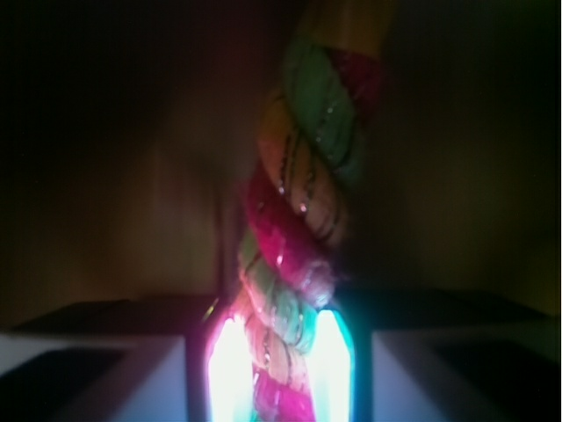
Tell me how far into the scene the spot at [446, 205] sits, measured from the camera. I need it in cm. 6.4 cm
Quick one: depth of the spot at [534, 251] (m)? 0.062 m
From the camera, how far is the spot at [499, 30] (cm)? 6.0 cm
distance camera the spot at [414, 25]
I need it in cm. 6.2 cm
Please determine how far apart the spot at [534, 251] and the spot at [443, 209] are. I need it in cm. 2.5 cm
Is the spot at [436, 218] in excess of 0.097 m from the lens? no
